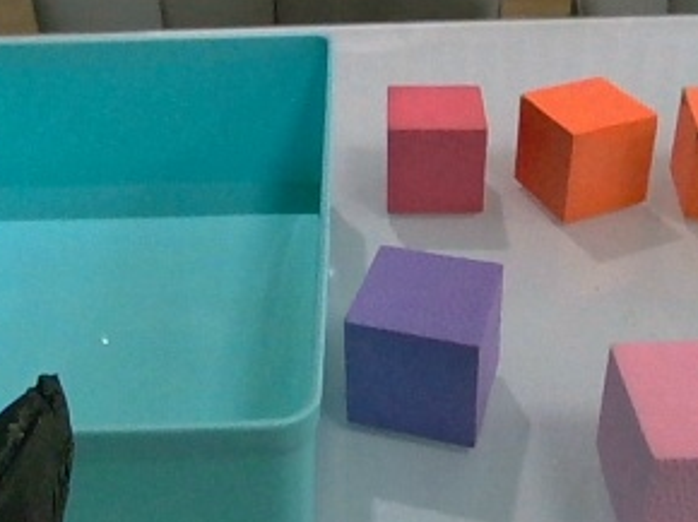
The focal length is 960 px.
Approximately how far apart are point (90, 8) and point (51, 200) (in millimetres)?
436

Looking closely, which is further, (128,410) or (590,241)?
(590,241)

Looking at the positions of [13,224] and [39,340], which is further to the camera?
[13,224]

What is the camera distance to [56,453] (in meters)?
0.10

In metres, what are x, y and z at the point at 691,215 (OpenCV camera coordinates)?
(0.206, -0.028, 0.577)

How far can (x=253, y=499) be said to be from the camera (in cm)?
33.0

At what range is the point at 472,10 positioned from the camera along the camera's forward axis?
36.59 inches

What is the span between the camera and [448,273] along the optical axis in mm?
438

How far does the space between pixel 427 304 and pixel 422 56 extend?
1.393ft

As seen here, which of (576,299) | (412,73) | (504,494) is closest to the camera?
(504,494)

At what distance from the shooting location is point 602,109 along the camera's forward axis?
0.56 meters

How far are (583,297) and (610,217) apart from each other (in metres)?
0.08

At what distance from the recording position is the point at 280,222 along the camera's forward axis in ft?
1.93

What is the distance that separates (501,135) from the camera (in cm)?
67.3

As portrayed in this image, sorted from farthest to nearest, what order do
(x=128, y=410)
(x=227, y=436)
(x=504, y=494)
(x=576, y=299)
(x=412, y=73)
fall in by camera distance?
(x=412, y=73) → (x=576, y=299) → (x=128, y=410) → (x=504, y=494) → (x=227, y=436)

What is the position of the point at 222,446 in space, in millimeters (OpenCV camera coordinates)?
(-40, 58, 311)

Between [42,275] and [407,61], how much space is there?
0.37 m

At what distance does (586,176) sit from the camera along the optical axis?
563 millimetres

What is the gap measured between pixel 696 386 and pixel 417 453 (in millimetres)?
126

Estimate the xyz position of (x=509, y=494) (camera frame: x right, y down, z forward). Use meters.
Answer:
(0.068, 0.098, 0.417)

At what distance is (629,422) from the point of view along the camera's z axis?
0.37 meters

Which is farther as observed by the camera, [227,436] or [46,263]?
[46,263]
